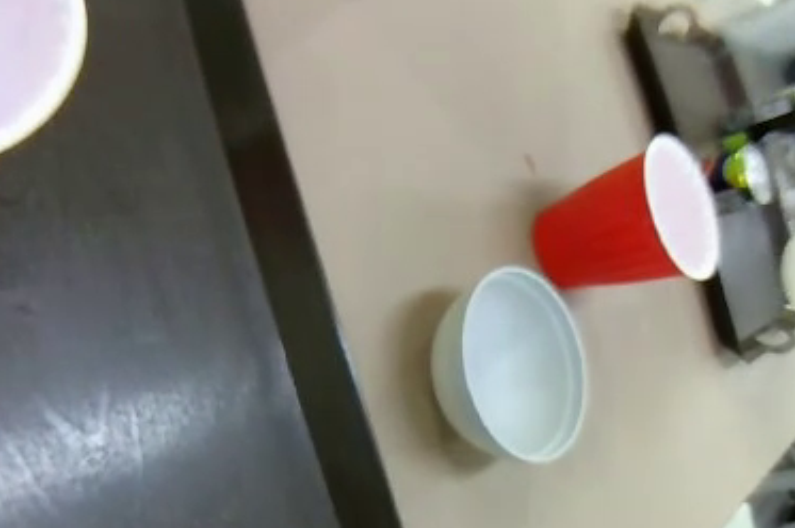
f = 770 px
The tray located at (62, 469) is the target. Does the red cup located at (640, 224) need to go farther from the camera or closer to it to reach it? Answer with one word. closer
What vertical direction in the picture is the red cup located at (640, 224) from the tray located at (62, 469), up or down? up
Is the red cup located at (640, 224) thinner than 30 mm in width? no
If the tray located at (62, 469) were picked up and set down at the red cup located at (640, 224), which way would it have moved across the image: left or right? right
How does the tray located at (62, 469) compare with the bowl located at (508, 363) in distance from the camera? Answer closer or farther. closer
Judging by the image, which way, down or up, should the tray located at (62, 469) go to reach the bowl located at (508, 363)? up
